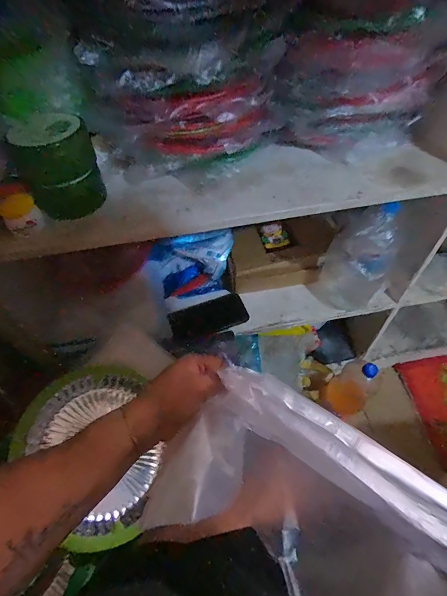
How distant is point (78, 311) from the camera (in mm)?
622

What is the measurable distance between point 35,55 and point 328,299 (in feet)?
2.082

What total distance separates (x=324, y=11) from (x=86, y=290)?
1.839 feet

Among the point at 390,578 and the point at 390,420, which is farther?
the point at 390,420

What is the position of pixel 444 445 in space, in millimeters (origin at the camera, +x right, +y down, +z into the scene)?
(640, 427, 947)

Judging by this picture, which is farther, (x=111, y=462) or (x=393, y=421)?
(x=393, y=421)

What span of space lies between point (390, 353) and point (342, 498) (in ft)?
2.105

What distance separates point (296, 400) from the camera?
0.340m

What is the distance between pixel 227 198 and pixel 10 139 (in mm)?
287

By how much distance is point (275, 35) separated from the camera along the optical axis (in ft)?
1.341

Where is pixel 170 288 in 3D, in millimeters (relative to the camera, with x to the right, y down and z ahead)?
(-119, -20, 728)

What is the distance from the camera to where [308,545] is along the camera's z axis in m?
0.388

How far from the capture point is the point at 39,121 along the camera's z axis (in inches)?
16.95

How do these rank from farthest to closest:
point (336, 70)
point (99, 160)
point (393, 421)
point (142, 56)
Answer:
point (393, 421), point (99, 160), point (336, 70), point (142, 56)

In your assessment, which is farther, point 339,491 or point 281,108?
point 281,108

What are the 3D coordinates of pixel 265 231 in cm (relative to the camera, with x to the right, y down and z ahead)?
(9.5, -15.1, 74.5)

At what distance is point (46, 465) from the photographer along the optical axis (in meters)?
0.308

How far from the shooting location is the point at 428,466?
928 millimetres

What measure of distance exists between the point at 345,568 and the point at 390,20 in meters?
0.636

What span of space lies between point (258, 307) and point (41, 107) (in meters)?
0.526

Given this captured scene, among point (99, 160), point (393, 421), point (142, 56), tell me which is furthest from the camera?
point (393, 421)

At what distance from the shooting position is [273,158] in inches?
21.26

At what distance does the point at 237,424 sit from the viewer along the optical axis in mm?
389
